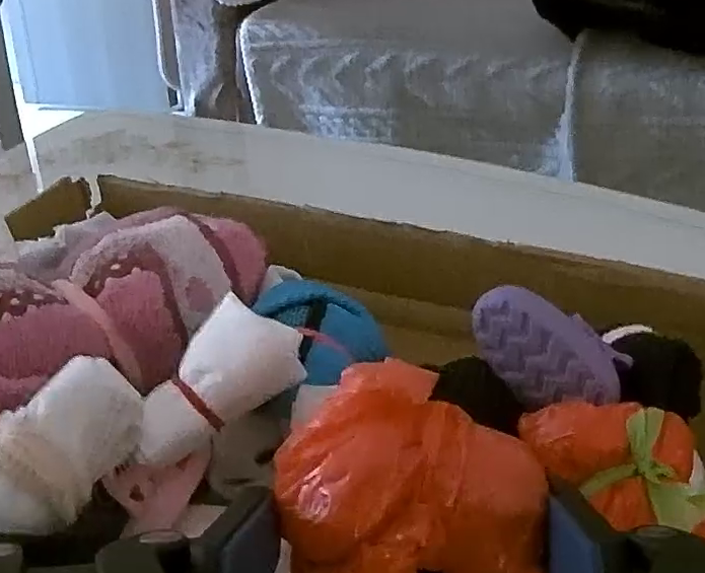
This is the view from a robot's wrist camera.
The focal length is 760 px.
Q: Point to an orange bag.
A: (x=415, y=500)
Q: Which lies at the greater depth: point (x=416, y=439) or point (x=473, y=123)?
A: point (x=473, y=123)
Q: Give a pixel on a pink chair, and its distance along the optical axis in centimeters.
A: can't see any pink chair
